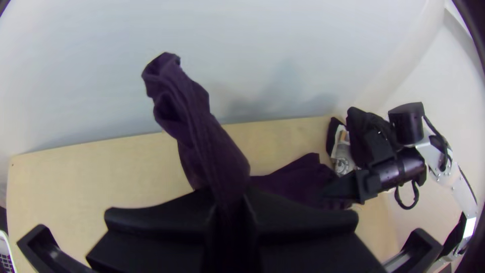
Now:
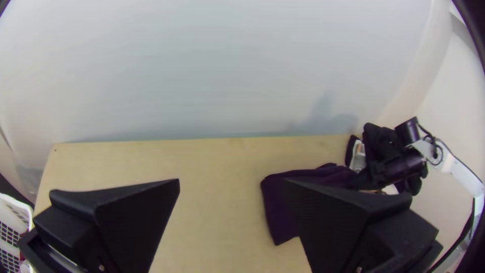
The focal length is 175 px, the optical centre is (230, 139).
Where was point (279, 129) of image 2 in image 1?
[251, 112]
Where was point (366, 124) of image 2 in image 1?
[350, 108]
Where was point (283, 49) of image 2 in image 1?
[258, 18]
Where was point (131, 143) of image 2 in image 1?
[79, 147]
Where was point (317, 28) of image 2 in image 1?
out of view
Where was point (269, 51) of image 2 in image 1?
[239, 21]
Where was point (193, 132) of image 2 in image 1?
[147, 124]
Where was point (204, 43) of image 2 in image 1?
[150, 13]
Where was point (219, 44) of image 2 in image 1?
[170, 14]
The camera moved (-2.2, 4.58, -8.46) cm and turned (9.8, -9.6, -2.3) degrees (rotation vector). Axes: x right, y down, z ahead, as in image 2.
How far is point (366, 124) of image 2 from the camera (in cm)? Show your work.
In image 1: (350, 108)
Lens distortion: too large to triangulate
Estimated depth ~ 47.9 cm
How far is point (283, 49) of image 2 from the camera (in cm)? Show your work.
In image 1: (258, 18)
Lens distortion: too large to triangulate
Estimated depth ~ 35.7 cm
